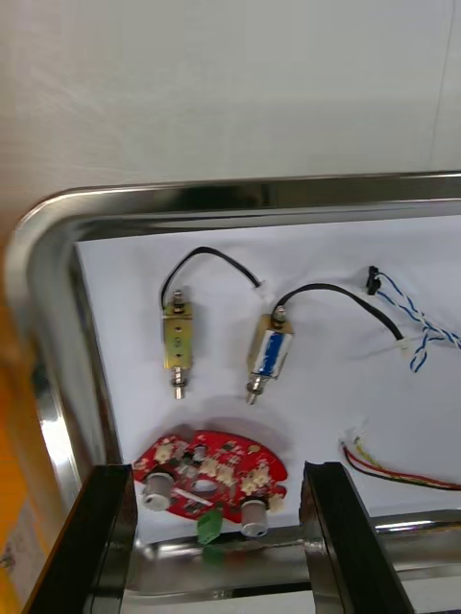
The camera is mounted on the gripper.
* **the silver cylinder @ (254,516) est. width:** 1.4cm
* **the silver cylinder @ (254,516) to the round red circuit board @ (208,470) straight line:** 4.5cm
